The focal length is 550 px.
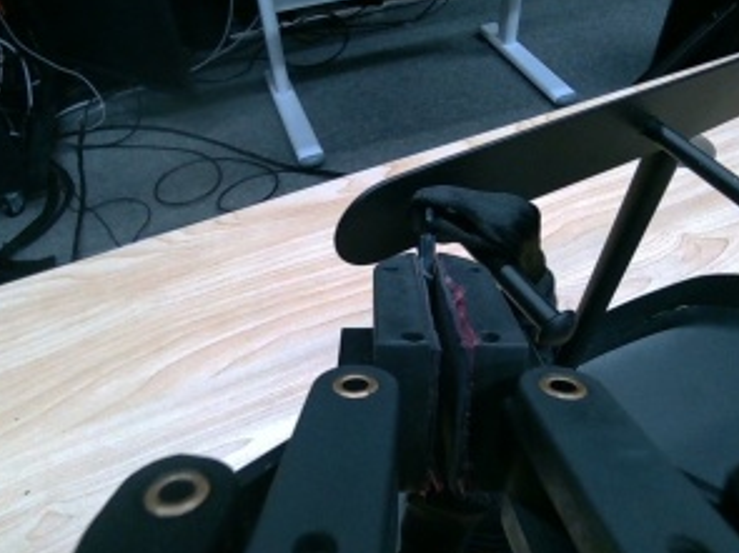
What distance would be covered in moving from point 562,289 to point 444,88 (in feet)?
4.609

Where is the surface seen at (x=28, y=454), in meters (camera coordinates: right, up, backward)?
(-0.182, -0.095, -0.291)

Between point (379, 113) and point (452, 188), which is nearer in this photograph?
point (452, 188)

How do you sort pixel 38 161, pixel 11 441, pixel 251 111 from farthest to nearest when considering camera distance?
pixel 251 111 > pixel 38 161 > pixel 11 441

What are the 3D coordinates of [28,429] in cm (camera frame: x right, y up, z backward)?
(-18.9, -8.5, -30.1)

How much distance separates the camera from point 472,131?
4.882 ft

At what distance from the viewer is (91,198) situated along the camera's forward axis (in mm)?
1394

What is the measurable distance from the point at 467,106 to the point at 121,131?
1002mm

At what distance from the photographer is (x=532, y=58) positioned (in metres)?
1.648

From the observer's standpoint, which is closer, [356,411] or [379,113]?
[356,411]

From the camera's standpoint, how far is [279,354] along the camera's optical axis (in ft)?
1.057

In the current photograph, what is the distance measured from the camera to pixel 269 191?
1371 mm

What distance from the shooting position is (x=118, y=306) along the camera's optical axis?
35.2 centimetres

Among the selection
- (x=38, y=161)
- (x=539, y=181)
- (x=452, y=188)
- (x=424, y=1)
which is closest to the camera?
(x=452, y=188)

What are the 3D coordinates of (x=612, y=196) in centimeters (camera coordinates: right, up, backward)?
(17.5, 5.8, -38.8)

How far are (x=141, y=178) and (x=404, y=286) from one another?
58.60 inches

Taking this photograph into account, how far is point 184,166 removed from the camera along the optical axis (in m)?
1.457

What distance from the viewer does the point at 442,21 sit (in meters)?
1.881

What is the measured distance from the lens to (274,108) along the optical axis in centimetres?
160.0

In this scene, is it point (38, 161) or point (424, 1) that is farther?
point (424, 1)

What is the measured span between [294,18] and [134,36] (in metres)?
0.661

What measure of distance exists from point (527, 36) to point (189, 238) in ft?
5.665

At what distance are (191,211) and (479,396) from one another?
4.444 ft
